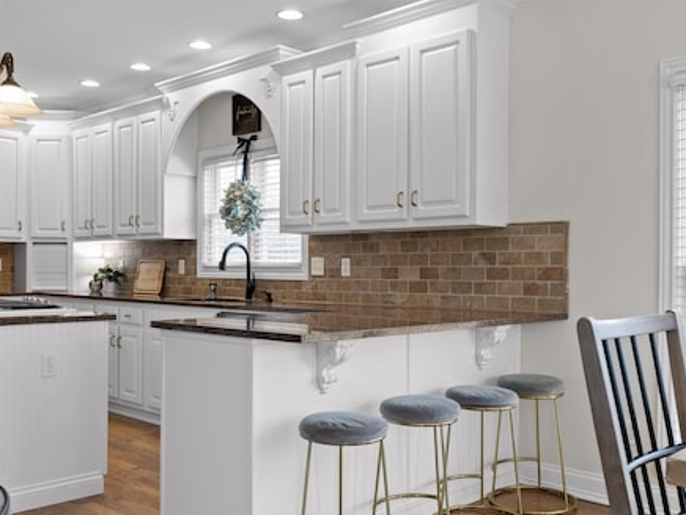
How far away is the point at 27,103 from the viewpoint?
12.2 ft

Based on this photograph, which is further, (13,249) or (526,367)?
(13,249)

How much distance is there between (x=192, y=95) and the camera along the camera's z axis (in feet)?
18.5

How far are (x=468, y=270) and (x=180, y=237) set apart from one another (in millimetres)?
2769

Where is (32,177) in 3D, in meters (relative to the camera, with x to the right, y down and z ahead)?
(-2.91, -0.75, 6.98)

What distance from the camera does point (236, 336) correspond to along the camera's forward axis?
8.97 ft

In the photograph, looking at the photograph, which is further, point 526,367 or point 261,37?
point 261,37

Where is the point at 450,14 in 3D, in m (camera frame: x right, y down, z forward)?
(0.56, -1.27, 3.92)

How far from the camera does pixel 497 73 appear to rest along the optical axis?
13.0ft

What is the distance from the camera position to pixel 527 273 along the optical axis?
3.93 meters

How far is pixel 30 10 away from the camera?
4549 millimetres

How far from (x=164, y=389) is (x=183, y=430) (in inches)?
8.3

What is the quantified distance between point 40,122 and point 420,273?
14.4 ft

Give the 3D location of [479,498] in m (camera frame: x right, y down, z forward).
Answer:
(0.67, 1.18, 3.62)

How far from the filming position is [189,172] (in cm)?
607

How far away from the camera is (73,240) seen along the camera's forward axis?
6.95m

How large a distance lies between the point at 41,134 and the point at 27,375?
13.2 ft

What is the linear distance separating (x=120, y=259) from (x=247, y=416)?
4.63 meters

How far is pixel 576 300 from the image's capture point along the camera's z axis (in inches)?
148

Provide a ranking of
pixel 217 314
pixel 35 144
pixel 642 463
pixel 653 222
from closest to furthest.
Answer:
pixel 642 463
pixel 653 222
pixel 217 314
pixel 35 144

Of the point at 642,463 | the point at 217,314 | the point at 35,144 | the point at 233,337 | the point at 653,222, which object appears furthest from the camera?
the point at 35,144

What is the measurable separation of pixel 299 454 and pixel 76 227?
4.73m

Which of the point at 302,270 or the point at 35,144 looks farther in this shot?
the point at 35,144
